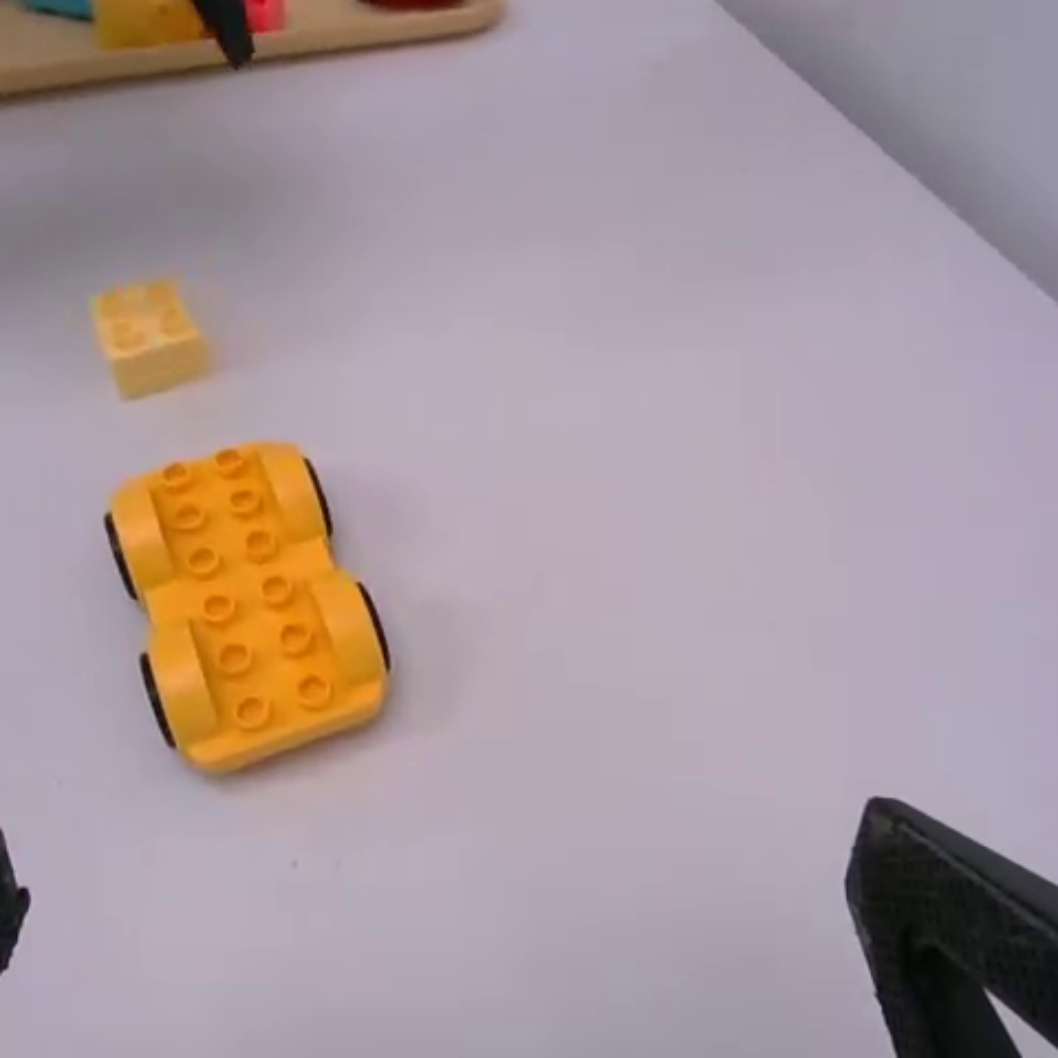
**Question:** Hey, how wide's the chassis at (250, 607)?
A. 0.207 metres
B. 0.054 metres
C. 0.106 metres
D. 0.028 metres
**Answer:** B

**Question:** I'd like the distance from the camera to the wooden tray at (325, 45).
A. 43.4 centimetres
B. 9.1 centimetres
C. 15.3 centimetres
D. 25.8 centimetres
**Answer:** A

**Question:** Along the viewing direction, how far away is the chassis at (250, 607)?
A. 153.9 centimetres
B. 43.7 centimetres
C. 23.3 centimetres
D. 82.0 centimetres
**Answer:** C

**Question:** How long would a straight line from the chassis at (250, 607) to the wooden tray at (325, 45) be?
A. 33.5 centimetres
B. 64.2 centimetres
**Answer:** A

